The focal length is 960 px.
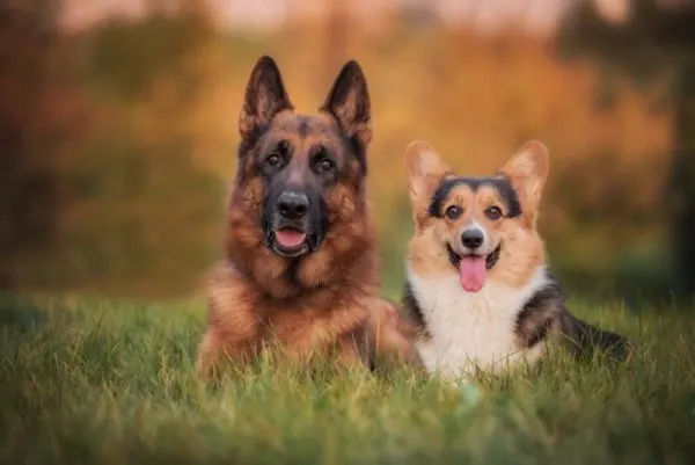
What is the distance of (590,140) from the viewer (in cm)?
903

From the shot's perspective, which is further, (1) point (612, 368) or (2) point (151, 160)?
(2) point (151, 160)

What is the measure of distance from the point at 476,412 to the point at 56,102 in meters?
7.46

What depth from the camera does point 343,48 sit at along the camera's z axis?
9352 millimetres

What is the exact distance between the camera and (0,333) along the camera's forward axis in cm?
563

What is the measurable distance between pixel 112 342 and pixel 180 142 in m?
5.05

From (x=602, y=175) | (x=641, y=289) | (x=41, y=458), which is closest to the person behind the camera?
(x=41, y=458)

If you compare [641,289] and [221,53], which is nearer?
[641,289]

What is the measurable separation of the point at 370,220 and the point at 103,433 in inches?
66.2

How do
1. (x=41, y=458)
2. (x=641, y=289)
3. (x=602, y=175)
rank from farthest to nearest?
(x=602, y=175)
(x=641, y=289)
(x=41, y=458)

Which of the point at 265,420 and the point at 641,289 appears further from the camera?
the point at 641,289

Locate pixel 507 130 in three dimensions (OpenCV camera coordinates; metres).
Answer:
(1.51, -0.96, 9.09)

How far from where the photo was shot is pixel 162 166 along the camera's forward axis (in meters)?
10.1

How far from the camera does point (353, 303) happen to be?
176 inches

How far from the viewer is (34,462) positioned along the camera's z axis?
11.2 feet

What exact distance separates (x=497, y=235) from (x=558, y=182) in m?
4.77

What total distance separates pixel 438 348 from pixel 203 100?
5614 mm

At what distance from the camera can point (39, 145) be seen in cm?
1014

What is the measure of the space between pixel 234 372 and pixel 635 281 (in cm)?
490

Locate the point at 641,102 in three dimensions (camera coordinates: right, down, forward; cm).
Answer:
(266, -118, 873)

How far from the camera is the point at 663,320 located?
5.95 meters

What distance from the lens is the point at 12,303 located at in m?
6.92

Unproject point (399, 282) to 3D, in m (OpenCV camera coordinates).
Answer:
(0.43, 0.41, 7.96)
